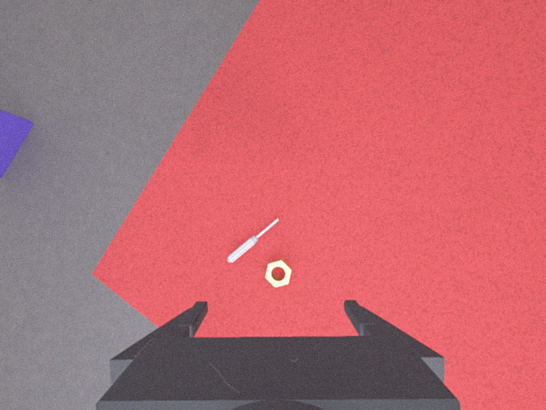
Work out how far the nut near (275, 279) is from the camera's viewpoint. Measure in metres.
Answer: 0.387 m.
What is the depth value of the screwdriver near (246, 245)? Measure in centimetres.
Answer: 39.9 cm.
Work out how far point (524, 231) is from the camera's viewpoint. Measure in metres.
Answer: 0.353 m.
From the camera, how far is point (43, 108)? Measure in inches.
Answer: 64.3 in.
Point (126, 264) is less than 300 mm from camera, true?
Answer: No.
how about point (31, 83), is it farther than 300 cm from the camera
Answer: No.
